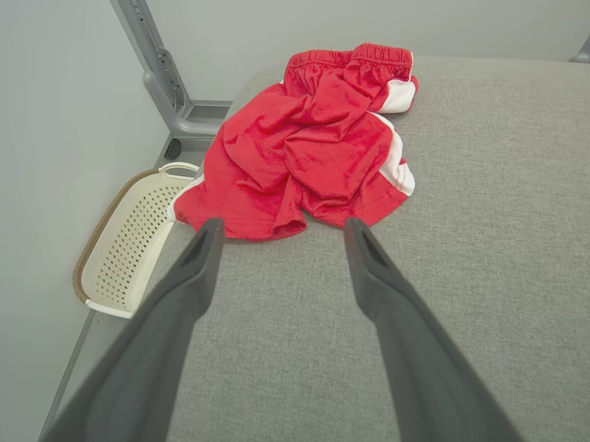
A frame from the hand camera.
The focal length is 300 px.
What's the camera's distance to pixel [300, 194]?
~0.272 m.
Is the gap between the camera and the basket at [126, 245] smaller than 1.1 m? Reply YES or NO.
YES.
